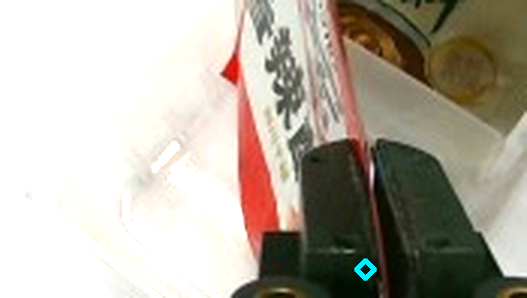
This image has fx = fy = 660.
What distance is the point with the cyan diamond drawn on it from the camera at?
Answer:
The depth is 80 millimetres.
